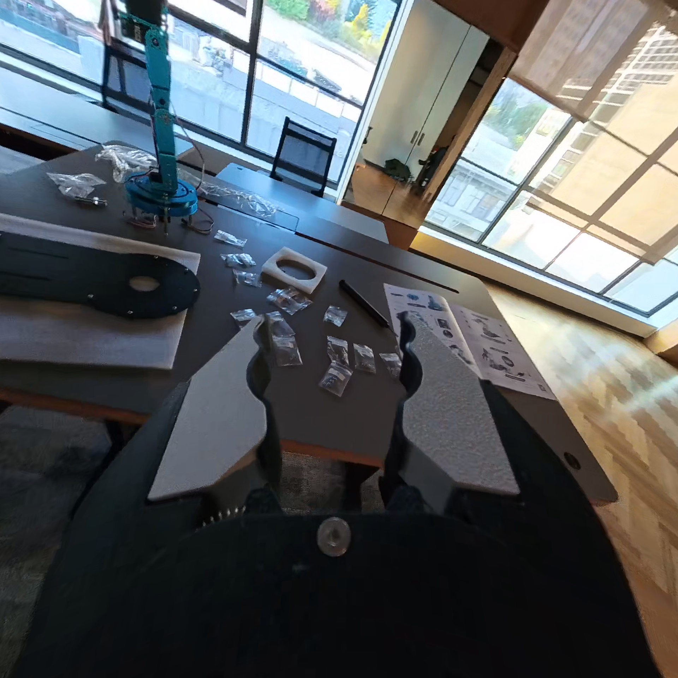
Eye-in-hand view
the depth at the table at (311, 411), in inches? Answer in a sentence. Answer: Measured from the camera, the table at (311, 411) is 16.3 in away.
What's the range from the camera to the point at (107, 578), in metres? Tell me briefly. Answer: The point at (107, 578) is at a depth of 0.049 m.
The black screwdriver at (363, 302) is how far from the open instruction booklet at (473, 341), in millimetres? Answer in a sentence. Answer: The real-world distance between the open instruction booklet at (473, 341) and the black screwdriver at (363, 302) is approximately 306 mm.
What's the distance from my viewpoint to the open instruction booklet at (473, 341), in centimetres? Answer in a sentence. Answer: Along the camera's viewing axis, the open instruction booklet at (473, 341) is 71.8 cm out.
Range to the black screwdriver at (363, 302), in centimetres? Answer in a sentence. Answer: Seen from the camera, the black screwdriver at (363, 302) lies at a depth of 64.2 cm.
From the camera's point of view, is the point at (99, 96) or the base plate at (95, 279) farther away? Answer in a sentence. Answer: In terms of distance to the camera, between the base plate at (95, 279) and the point at (99, 96) the larger belongs to the point at (99, 96).
